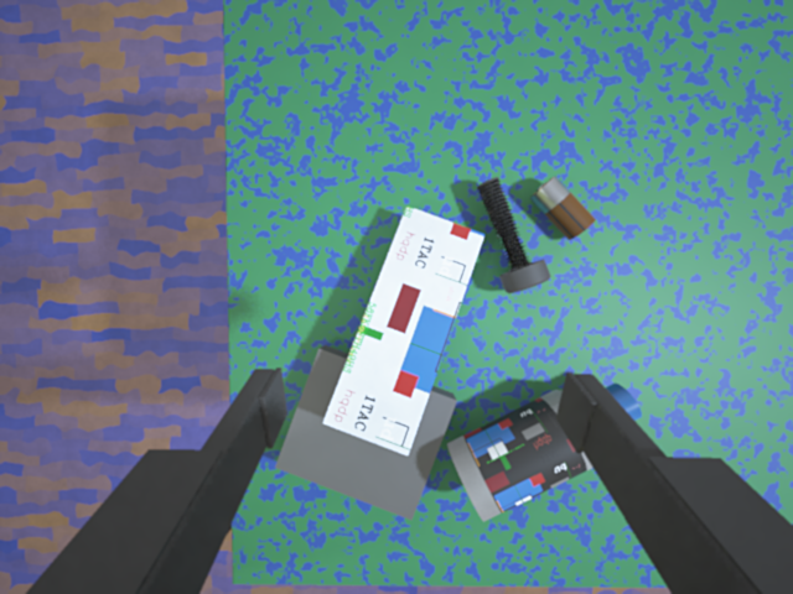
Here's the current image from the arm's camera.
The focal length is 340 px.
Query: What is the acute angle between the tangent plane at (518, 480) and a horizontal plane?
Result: 2 degrees
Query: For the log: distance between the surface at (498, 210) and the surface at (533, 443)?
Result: 18.1 cm
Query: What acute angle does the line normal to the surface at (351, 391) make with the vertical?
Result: 9 degrees
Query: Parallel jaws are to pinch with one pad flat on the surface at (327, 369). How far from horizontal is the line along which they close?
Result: 90 degrees
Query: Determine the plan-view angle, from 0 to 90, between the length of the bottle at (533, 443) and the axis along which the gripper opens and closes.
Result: 28 degrees
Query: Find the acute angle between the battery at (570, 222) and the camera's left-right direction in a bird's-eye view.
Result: 47 degrees
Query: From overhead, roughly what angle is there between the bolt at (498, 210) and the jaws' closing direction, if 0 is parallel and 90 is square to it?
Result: 68 degrees
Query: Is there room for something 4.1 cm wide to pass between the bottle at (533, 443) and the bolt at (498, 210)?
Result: yep
